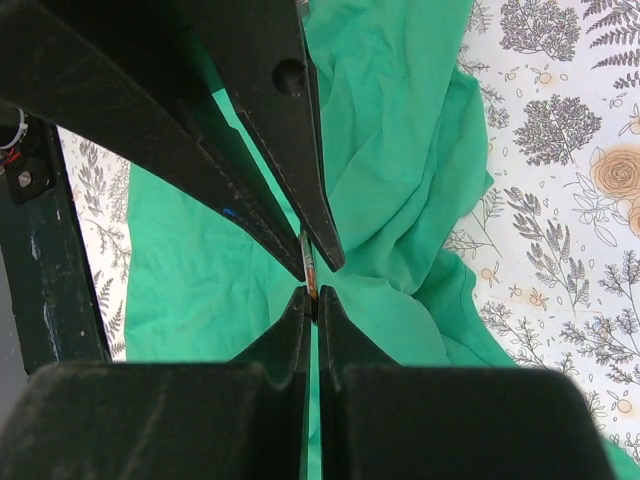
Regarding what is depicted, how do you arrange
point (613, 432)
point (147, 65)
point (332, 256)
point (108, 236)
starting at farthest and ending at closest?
point (108, 236)
point (613, 432)
point (332, 256)
point (147, 65)

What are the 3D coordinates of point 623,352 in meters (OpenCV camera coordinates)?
(0.228, 0.081, 0.291)

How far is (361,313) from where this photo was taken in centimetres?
23.6

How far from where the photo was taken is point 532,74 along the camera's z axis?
0.33 metres

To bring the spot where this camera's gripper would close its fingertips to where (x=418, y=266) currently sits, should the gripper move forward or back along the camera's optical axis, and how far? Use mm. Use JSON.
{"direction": "forward", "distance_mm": 147}

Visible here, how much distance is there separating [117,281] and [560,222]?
1.460 feet

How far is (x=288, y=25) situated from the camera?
0.258 ft

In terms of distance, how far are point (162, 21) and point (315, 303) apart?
0.289ft

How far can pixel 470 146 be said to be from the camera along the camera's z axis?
0.32m

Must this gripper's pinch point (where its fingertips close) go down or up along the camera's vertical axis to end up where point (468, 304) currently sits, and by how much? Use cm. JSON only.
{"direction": "down", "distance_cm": 3.1}

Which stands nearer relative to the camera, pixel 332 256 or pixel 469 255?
pixel 332 256

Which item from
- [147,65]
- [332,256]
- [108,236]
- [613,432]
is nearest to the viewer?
[147,65]

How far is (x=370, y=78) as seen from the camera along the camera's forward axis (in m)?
0.36

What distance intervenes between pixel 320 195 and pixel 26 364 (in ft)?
1.74

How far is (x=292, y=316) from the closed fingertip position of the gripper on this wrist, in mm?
39

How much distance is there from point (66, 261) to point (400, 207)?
0.41 m

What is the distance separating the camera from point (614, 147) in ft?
1.00

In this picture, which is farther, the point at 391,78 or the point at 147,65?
the point at 391,78

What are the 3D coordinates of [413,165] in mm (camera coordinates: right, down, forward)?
(76, -65, 322)

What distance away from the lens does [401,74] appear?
34.1cm

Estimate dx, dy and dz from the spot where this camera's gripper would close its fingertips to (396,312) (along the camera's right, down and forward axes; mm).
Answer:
(47, 22, 87)

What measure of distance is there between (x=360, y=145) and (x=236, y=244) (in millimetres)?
152

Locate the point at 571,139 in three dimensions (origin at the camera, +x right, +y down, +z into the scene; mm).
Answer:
(203, -85, 315)

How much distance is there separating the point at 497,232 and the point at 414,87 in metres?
0.14

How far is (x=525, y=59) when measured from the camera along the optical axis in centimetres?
33.0

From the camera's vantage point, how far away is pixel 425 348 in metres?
0.28

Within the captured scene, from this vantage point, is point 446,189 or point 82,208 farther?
point 82,208
